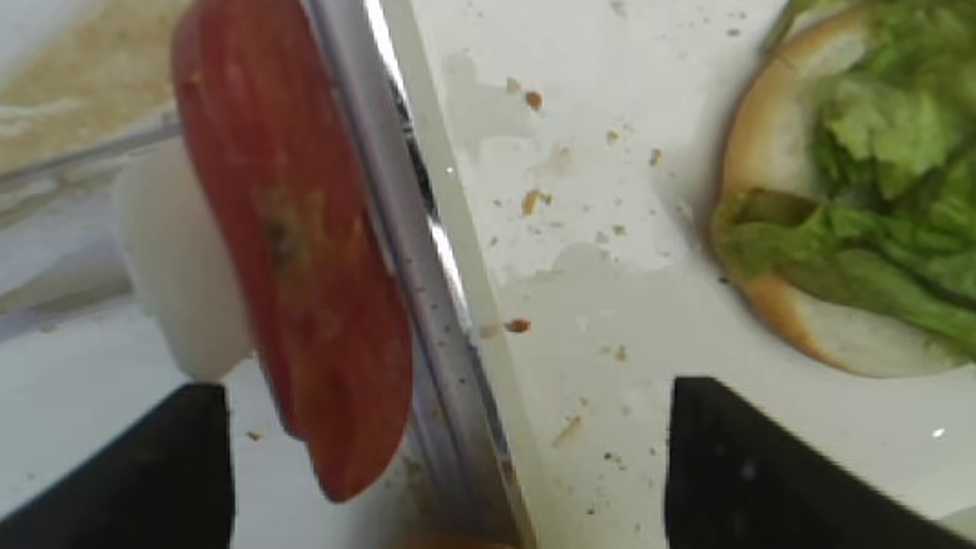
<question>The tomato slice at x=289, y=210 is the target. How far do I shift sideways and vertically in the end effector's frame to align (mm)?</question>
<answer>25 mm to the left, 24 mm up</answer>
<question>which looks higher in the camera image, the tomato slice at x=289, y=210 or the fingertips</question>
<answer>the tomato slice at x=289, y=210</answer>
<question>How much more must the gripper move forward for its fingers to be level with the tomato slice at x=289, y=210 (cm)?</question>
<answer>about 2.7 cm</answer>
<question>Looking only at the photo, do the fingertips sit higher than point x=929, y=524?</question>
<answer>yes</answer>
